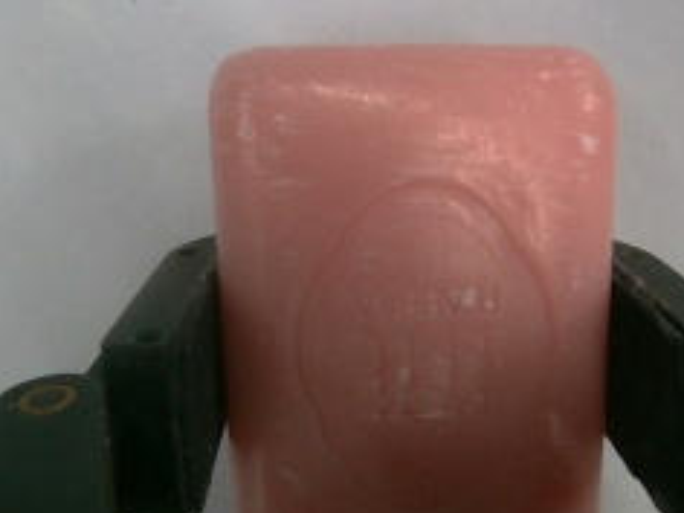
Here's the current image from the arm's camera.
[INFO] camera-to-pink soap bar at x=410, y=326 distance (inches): 3.1
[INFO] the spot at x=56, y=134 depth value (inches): 4.3
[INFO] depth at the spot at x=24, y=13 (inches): 4.2
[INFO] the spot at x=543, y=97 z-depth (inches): 3.0
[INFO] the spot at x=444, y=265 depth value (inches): 3.1
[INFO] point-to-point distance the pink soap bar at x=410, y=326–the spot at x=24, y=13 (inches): 3.3
